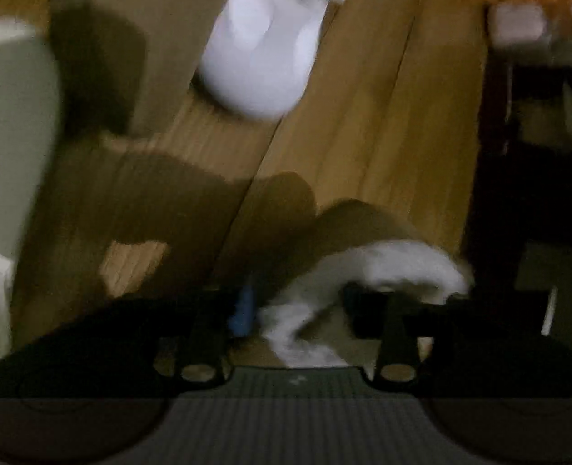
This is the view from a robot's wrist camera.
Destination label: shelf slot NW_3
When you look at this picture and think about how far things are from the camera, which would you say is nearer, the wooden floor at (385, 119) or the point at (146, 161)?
the point at (146, 161)
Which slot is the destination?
The destination is shelf slot NW_3.
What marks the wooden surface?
It has dark seam lines running between the boards.
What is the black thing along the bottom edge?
Part of the gripper
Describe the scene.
A dim, blurry close-up looks down on a brown wooden surface, with the dark gripper along the bottom edge. A brownish object with a curved white band lies just beyond the gripper, and a rounded white object is near the top. Pale shapes line the left side, and the right side is mostly dark.
